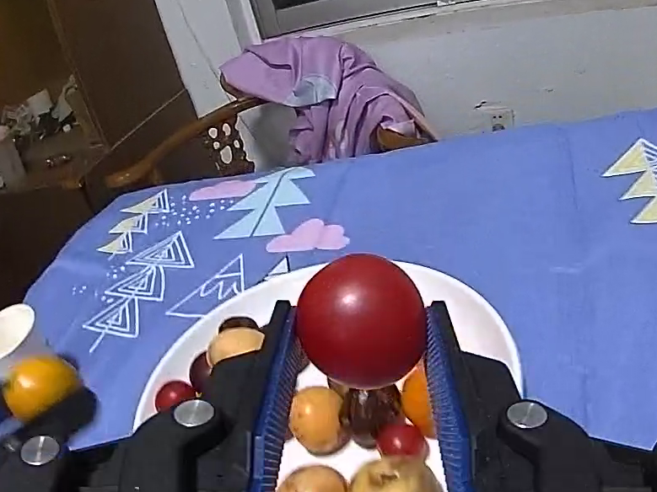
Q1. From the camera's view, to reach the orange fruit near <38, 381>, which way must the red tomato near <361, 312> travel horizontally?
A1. left

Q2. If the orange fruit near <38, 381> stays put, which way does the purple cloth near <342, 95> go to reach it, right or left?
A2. left

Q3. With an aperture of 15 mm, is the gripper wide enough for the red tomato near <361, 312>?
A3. no

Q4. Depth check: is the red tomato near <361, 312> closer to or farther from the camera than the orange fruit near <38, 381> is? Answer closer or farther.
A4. closer

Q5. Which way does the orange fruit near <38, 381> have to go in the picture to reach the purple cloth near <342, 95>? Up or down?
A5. up

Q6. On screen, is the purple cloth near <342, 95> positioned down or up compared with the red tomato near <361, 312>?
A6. up

